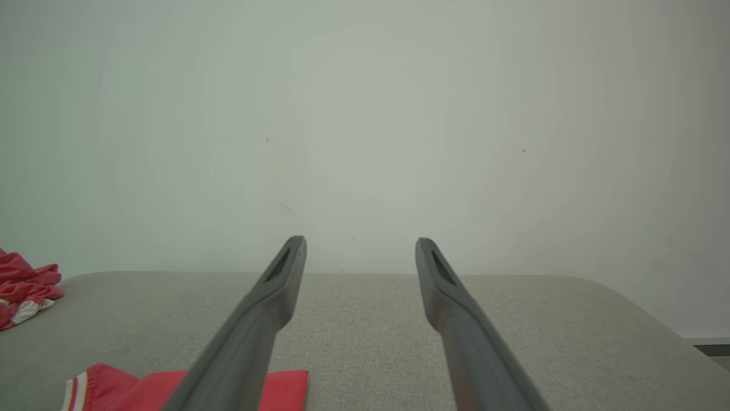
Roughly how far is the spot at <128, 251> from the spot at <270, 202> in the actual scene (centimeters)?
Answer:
Around 47.3 cm.
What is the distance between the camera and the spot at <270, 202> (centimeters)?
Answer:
Around 69.2 cm.
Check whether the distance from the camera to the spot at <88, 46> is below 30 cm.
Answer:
No.
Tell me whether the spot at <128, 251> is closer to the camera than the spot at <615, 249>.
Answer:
No.
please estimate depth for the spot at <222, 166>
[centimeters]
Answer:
Around 68.2 cm.
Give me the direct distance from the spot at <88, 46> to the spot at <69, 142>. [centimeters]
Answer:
Around 26.0 cm.
